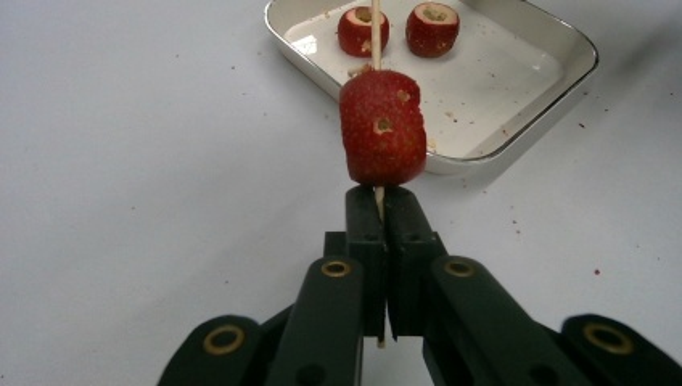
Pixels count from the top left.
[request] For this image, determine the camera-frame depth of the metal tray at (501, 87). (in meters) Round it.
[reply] Roughly 0.20 meters
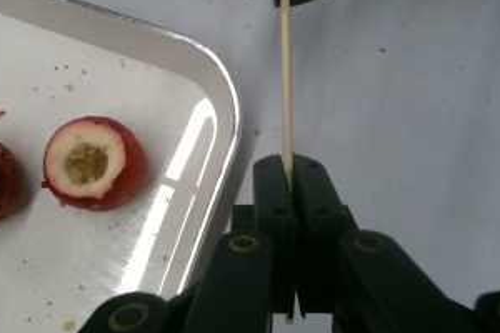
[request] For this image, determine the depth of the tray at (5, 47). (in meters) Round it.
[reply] Roughly 0.14 meters
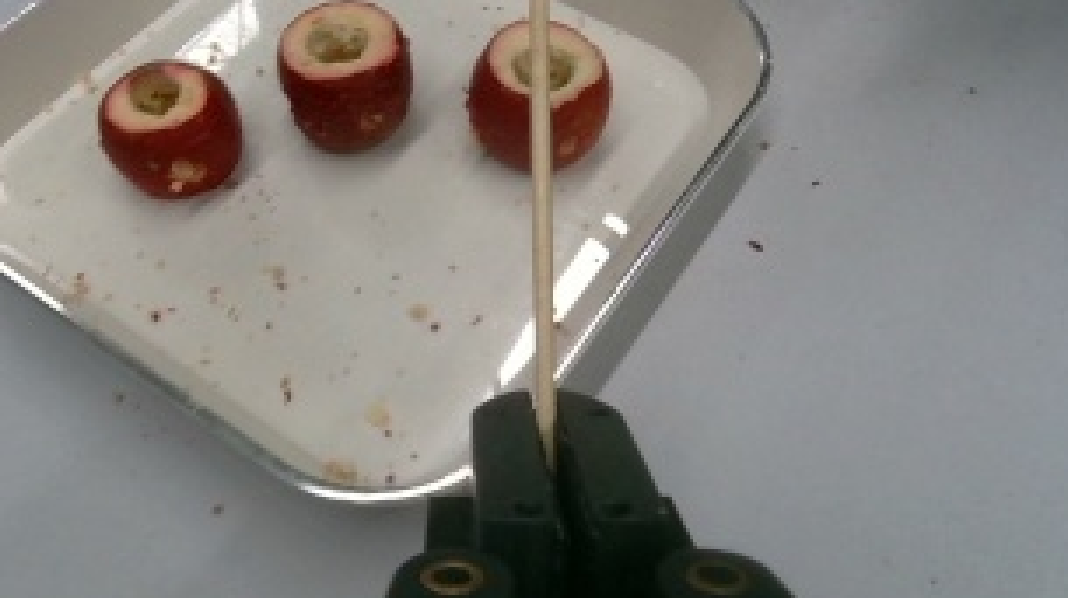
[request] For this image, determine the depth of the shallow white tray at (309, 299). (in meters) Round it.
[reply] Roughly 0.16 meters
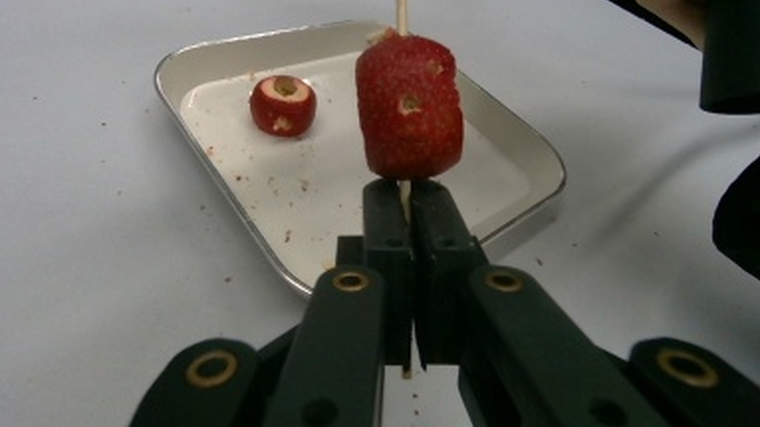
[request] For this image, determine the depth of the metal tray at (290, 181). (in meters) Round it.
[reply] Roughly 0.18 meters
